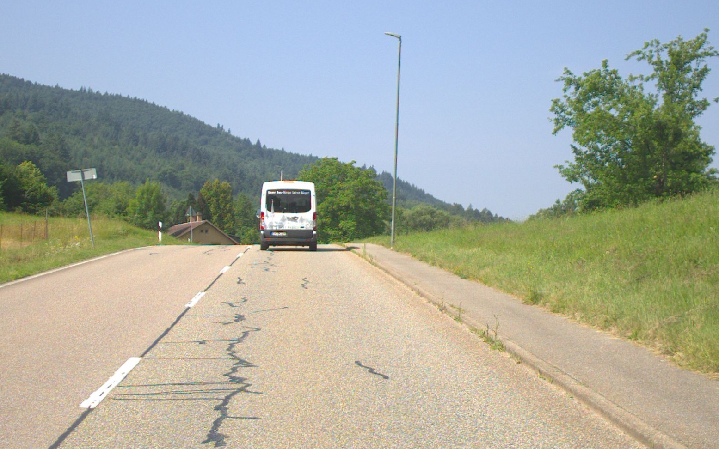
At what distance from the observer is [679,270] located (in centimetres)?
2046

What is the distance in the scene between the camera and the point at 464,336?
1898 centimetres

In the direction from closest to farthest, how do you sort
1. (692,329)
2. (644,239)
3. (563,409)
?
(563,409)
(692,329)
(644,239)

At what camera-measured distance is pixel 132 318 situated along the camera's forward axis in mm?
21888

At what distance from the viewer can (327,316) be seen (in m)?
22.2

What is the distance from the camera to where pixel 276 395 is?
1318 centimetres

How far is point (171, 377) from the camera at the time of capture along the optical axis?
14527 millimetres

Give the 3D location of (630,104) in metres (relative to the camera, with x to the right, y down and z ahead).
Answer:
(8.93, -3.93, 52.47)

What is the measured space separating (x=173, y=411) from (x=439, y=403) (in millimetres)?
2107

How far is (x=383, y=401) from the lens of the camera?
1288 centimetres

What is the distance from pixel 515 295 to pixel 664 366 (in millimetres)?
11940

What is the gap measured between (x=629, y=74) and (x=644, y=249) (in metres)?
30.0

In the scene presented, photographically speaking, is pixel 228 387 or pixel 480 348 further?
pixel 480 348

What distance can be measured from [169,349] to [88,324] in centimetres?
394

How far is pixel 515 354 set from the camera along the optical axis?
1636 centimetres

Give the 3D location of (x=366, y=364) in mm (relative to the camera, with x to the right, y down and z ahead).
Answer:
(71, 1376, 15651)

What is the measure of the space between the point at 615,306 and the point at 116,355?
257 inches

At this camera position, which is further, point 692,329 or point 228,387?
point 692,329

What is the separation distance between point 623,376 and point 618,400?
1725mm

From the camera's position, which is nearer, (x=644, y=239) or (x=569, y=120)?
(x=644, y=239)

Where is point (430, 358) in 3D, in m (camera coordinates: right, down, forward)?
(0.72, 1.36, 16.21)

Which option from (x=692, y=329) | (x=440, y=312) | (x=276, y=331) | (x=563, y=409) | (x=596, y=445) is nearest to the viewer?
(x=596, y=445)

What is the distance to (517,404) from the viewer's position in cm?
1253
